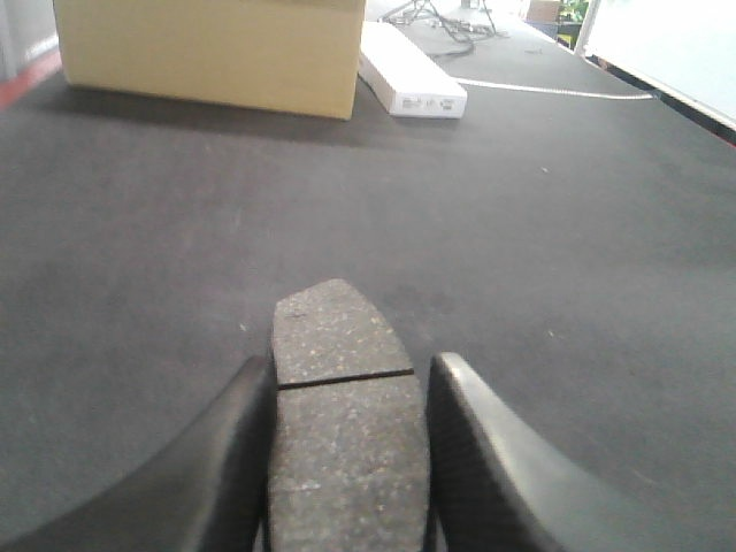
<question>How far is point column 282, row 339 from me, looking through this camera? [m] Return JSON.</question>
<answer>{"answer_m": 0.139}</answer>
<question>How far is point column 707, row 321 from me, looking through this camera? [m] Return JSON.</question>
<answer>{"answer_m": 0.575}</answer>
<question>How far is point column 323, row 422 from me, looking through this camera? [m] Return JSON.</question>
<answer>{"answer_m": 0.109}</answer>
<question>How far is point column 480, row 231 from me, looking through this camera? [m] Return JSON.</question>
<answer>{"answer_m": 0.676}</answer>
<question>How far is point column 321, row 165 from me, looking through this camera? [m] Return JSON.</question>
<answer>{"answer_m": 0.785}</answer>
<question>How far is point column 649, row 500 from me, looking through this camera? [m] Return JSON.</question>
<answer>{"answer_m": 0.382}</answer>
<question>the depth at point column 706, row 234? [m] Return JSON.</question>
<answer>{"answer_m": 0.752}</answer>
